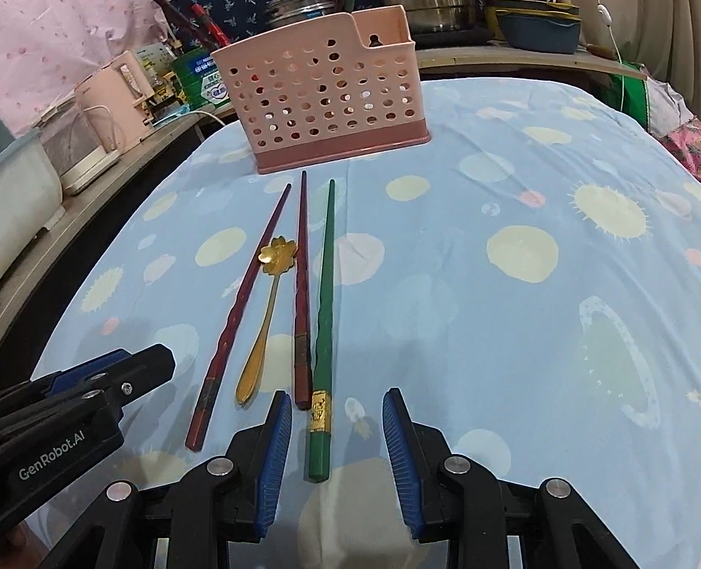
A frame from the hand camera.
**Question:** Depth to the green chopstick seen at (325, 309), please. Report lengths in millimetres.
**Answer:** Looking through the camera, the green chopstick seen at (325, 309) is about 184 millimetres away.

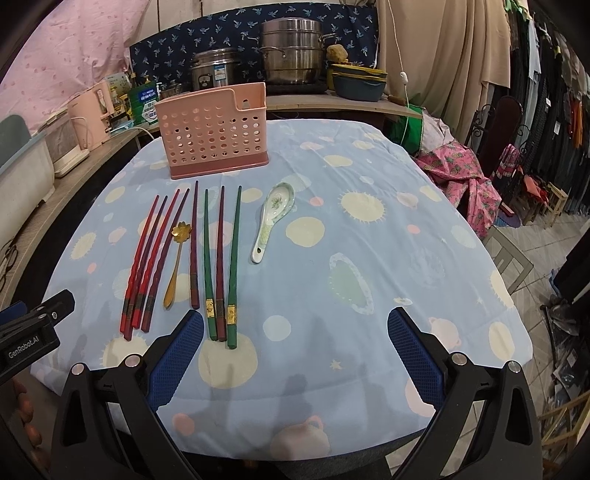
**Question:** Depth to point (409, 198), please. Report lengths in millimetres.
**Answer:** Looking through the camera, point (409, 198) is about 318 millimetres away.

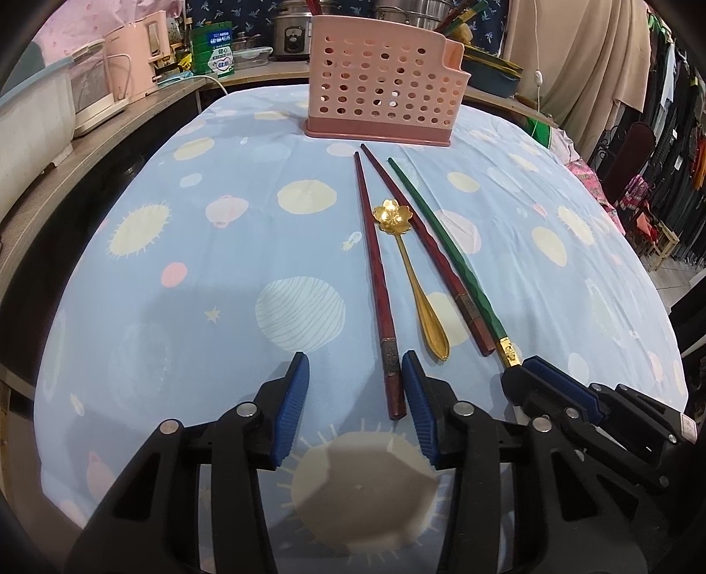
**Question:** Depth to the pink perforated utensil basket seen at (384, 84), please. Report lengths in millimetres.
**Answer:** Looking through the camera, the pink perforated utensil basket seen at (384, 84) is about 228 millimetres away.

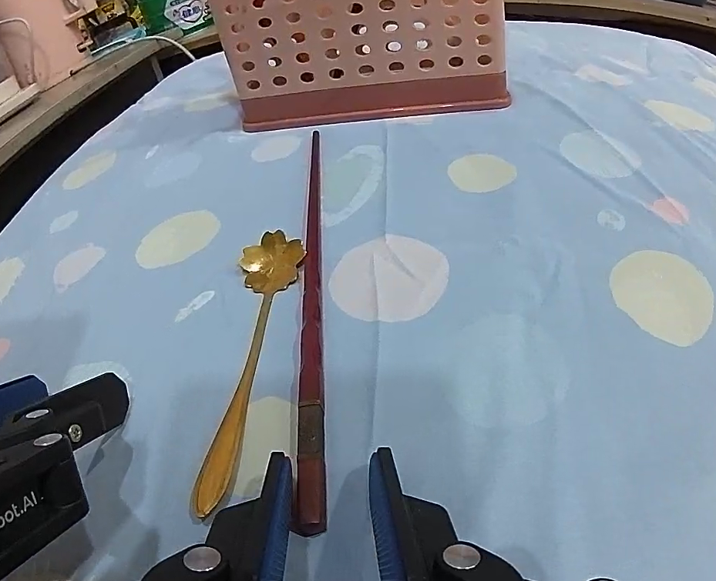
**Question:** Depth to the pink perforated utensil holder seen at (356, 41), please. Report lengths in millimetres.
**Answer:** Looking through the camera, the pink perforated utensil holder seen at (356, 41) is about 267 millimetres away.

